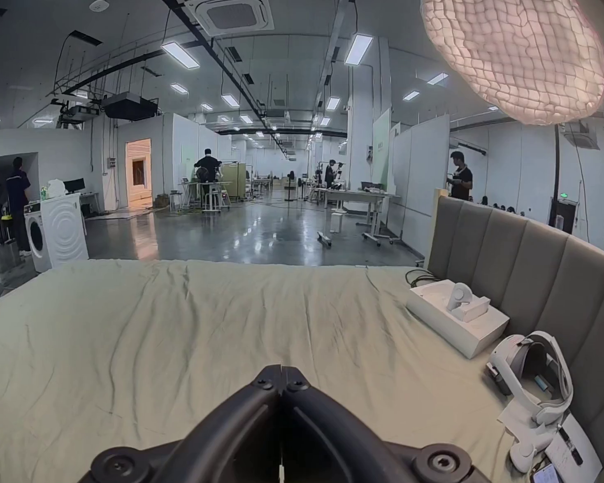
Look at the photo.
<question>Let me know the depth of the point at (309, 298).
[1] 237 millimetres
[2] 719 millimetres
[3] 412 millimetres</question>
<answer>2</answer>
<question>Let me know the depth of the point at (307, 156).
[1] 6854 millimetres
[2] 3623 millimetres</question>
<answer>1</answer>
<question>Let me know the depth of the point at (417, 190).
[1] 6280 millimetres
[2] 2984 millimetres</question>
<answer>2</answer>
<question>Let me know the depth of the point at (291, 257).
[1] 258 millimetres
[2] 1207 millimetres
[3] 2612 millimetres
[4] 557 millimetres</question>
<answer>3</answer>
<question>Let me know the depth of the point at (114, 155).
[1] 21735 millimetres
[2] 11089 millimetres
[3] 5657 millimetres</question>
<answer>3</answer>
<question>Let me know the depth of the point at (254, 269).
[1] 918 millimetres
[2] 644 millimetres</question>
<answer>1</answer>
